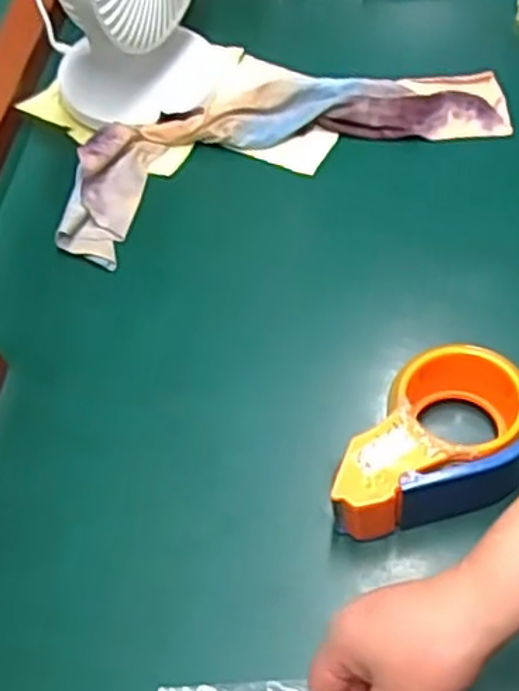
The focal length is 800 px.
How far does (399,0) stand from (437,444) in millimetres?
499

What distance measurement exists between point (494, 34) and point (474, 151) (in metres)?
0.147

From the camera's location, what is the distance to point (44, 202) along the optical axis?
691 millimetres

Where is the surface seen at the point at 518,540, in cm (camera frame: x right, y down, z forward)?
(11.6, 8.8, 34.2)

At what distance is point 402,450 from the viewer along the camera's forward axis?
0.467 m

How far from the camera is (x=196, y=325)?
616 mm

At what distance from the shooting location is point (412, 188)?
26.07 inches

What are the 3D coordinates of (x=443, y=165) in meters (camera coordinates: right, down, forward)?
(0.153, -0.145, 0.670)

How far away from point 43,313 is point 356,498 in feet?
0.995

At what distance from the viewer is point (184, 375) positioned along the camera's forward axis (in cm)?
59.5

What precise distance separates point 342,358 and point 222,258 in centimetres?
12.8

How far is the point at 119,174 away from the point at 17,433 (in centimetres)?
22.9

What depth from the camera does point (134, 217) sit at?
2.208ft

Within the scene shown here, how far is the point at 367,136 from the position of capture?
691mm

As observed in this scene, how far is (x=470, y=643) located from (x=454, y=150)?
17.77 inches

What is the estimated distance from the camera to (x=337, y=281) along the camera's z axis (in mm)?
623

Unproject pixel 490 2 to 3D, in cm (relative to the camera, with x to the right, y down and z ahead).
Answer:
(21.5, -31.1, 76.4)

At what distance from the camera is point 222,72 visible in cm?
76.0
